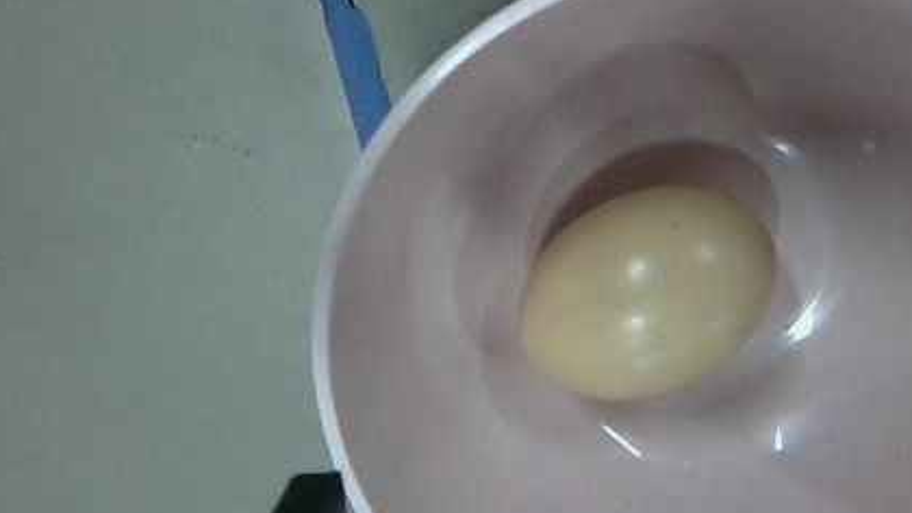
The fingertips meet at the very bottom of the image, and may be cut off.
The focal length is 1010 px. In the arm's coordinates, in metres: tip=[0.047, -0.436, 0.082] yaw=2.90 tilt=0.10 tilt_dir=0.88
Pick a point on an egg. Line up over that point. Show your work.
Egg: pixel (652, 288)
Where the gripper would land: (639, 365)
Gap right in the image ≈ 0.002 m
Gap up in the image ≈ 0.016 m
Image right, in the arm's axes = (cos(yaw), sin(yaw)) = (cos(2.90), sin(2.90)) = (-0.971, 0.239)
Image up, in the arm's axes = (-sin(yaw), cos(yaw)) = (-0.239, -0.971)
Move = gap right × image right + gap up × image up = 0.002 × (-0.971, 0.239) + 0.016 × (-0.239, -0.971) = (-0.006, -0.015) m
Goal = tip + move = (0.047, -0.436) + (-0.006, -0.015) = (0.041, -0.451) m
Distance to move = √((-0.006)² + (-0.015)²) = 0.016 m
Lined up before the move (within 0.02 m)? 0.016 < 0.02, so yes
